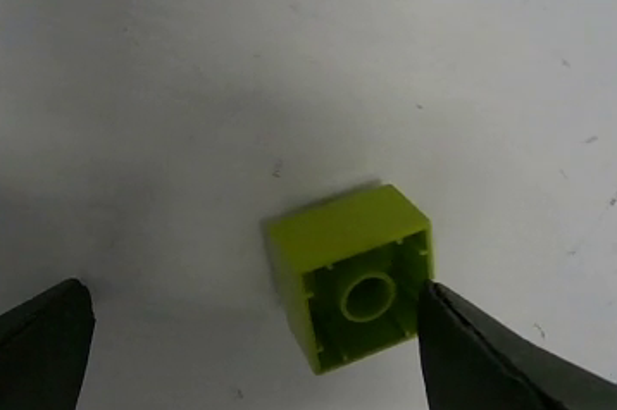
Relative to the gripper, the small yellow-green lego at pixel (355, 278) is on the right.
